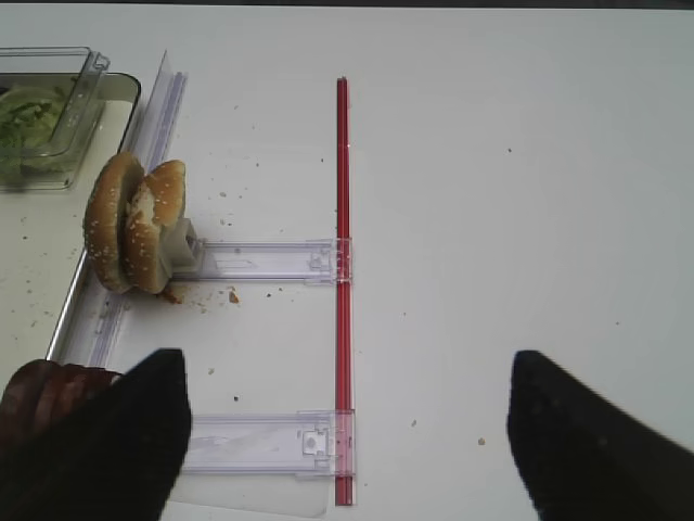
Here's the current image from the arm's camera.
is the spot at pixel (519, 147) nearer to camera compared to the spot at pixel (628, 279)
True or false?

false

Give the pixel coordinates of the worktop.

(488, 164)

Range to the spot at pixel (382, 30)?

I'd say 0.538 meters.

